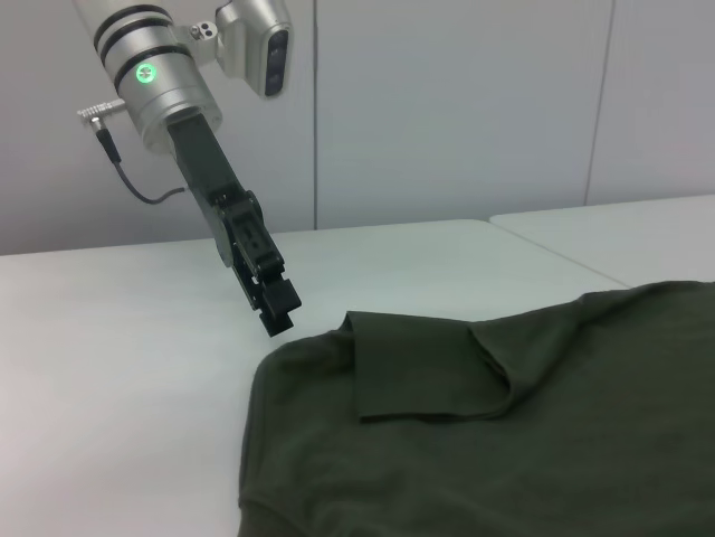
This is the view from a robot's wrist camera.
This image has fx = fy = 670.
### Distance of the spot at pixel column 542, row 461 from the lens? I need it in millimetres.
371

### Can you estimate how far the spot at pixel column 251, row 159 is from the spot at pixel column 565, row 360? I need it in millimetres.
452

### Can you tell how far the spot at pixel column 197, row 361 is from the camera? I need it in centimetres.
47.7

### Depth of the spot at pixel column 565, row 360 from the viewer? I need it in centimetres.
48.6

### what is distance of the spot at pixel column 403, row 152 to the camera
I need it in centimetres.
84.8

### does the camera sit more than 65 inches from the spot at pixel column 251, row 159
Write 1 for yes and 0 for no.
0

